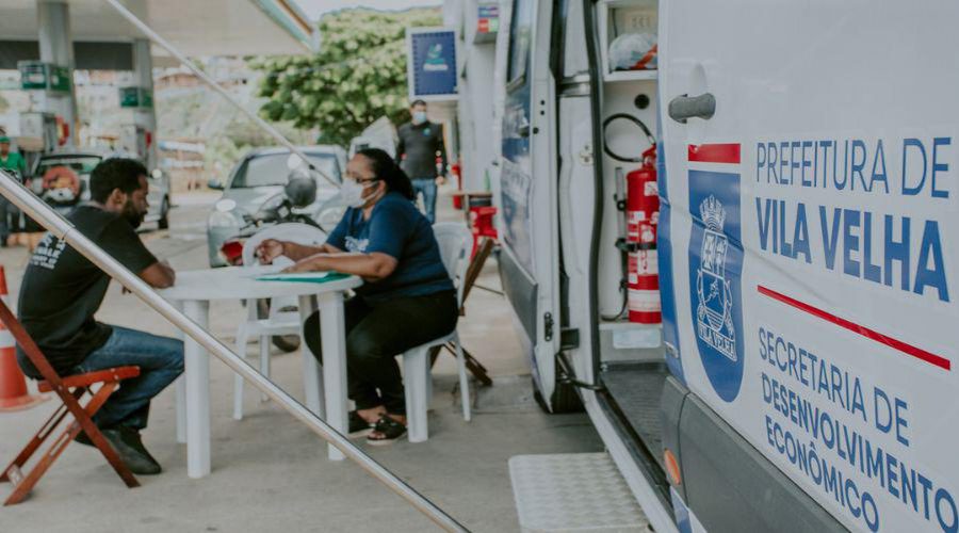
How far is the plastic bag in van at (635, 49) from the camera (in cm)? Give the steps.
Edge pixels: (608, 51), (656, 51)
Real size ~ 19.9 cm
Size in pixels = 656 - 608 = 48 px
Focal length ~ 1070 px
Distance = focal length * real size / size in pixels = 1070 * 19.9 / 48 = 443.6 cm
